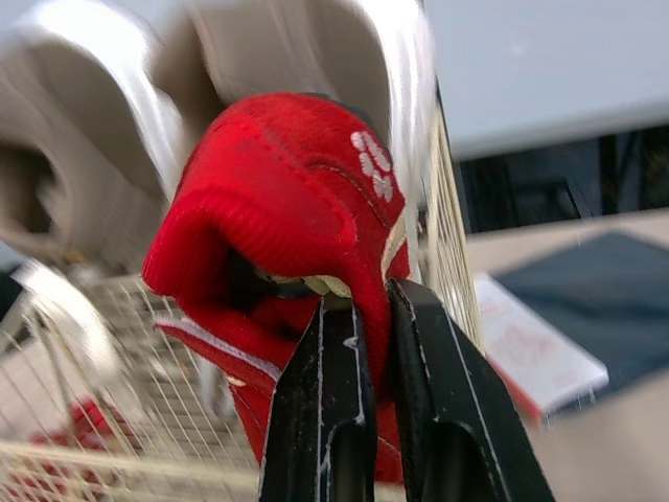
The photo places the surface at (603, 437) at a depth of 10 inches.
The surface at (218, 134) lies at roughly 3 inches from the camera.
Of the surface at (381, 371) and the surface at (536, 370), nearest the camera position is the surface at (381, 371).
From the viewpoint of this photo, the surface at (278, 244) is 3 inches away.
